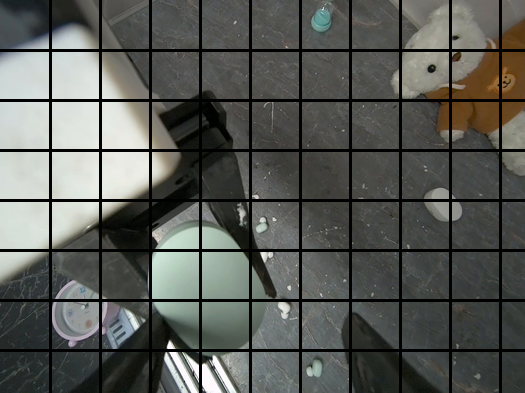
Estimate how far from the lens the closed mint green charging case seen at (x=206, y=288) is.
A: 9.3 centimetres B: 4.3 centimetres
A

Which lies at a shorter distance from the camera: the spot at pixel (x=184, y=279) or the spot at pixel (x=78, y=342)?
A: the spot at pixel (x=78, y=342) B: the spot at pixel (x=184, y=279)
B

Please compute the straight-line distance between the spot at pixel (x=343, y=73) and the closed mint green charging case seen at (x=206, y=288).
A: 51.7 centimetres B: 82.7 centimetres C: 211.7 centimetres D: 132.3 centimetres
A

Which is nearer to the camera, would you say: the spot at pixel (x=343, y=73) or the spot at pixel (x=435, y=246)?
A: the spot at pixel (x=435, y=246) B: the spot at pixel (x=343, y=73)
A

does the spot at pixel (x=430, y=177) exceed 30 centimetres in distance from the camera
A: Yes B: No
A

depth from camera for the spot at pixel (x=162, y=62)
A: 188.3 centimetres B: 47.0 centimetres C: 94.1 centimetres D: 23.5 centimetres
B

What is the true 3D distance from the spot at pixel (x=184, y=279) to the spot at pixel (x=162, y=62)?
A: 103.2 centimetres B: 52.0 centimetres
B

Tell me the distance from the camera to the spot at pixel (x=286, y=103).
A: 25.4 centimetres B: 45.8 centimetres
B

